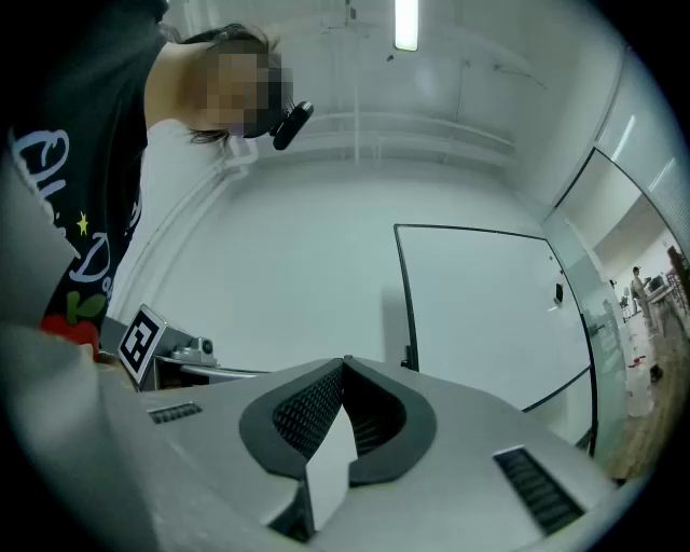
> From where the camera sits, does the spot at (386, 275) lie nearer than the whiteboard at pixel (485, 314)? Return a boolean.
false
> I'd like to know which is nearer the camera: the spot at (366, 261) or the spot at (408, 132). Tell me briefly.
The spot at (366, 261), by the look of it.
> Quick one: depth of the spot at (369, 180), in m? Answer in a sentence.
I'd say 1.586 meters.
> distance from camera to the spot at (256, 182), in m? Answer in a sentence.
It's 1.724 meters away.
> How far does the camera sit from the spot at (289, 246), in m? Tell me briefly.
Depth: 1.153 meters.
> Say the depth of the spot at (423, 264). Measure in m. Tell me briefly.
0.641 meters.
